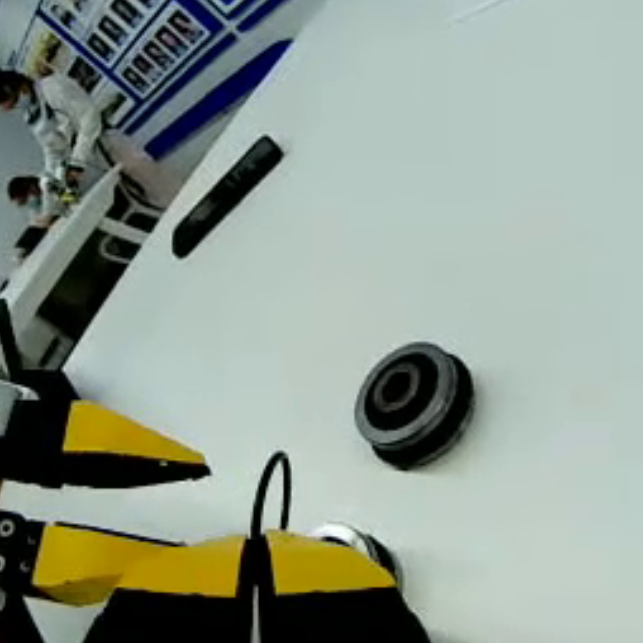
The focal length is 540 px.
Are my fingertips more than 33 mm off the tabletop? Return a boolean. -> True
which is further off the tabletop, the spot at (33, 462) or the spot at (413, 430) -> It's the spot at (33, 462).
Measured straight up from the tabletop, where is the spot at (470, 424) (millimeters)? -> It's 0 mm up.
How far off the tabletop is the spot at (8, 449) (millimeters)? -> Its height is 109 mm.
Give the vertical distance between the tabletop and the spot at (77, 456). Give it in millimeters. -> Its height is 90 mm.
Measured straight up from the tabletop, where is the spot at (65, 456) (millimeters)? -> It's 94 mm up.
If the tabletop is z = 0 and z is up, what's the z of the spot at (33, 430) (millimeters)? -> Its height is 106 mm.
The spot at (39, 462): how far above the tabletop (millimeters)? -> Its height is 98 mm.
